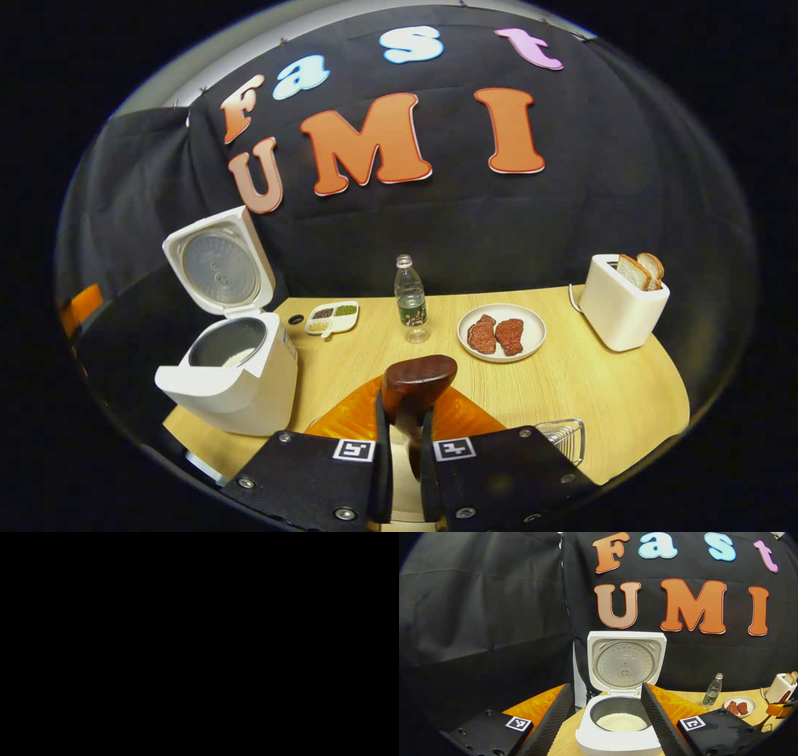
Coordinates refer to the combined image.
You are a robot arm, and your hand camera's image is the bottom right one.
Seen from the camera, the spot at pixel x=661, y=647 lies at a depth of 0.404 m.
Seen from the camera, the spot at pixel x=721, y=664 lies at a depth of 0.547 m.
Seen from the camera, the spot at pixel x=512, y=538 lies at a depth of 0.527 m.
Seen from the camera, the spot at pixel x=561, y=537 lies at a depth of 0.965 m.
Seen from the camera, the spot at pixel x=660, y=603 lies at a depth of 0.693 m.
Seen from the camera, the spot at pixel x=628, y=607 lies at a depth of 0.817 m.
